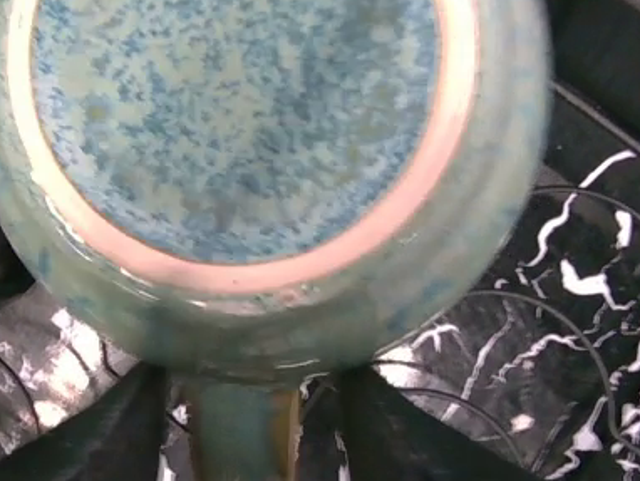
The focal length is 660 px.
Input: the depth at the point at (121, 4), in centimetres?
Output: 8.4 centimetres.
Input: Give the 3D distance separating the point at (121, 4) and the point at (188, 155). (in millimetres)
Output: 21 millimetres.
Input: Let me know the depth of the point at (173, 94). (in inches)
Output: 3.3 inches.
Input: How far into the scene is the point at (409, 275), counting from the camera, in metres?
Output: 0.093 metres.
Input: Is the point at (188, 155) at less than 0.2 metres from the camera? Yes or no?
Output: Yes.
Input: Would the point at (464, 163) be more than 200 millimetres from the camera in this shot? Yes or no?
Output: No.
